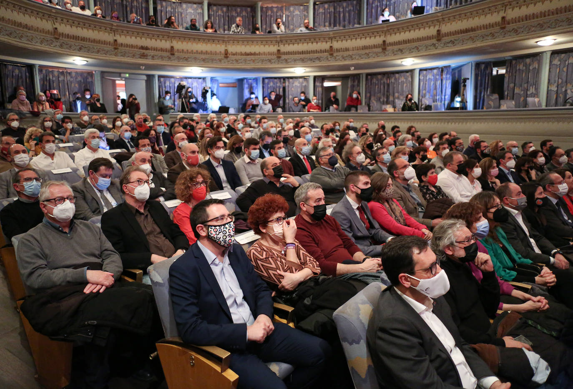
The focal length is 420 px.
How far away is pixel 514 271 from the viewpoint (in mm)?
3293

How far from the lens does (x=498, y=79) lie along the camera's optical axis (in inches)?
500

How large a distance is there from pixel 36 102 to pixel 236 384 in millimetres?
11650

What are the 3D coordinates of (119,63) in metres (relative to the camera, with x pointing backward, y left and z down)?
(-13.90, 5.56, -4.35)

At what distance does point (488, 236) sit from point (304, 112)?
1266 centimetres

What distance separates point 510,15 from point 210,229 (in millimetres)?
11297

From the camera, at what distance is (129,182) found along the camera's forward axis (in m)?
3.22

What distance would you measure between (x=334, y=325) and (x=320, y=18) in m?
16.8

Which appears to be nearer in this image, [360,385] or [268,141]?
[360,385]

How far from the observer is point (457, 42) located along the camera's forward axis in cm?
1186

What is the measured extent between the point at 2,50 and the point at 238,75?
8466mm

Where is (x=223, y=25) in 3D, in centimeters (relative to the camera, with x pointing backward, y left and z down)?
(-1744, 264, -707)

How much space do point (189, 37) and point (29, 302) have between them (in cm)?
1422

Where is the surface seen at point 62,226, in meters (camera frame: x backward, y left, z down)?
(-2.67, 1.43, 0.21)

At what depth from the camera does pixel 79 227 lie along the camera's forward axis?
273 centimetres

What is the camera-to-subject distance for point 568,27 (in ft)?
31.1

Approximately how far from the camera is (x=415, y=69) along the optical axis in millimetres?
14688

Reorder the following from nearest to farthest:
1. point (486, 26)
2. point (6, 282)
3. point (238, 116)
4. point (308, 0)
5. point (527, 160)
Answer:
point (6, 282), point (527, 160), point (486, 26), point (238, 116), point (308, 0)

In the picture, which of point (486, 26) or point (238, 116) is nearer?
point (486, 26)

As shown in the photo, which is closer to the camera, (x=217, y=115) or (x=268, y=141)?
(x=268, y=141)

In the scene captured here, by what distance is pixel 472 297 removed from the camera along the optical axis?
2434 millimetres

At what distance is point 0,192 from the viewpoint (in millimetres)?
4164

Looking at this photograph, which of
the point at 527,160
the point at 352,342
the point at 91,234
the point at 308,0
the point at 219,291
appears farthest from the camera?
the point at 308,0
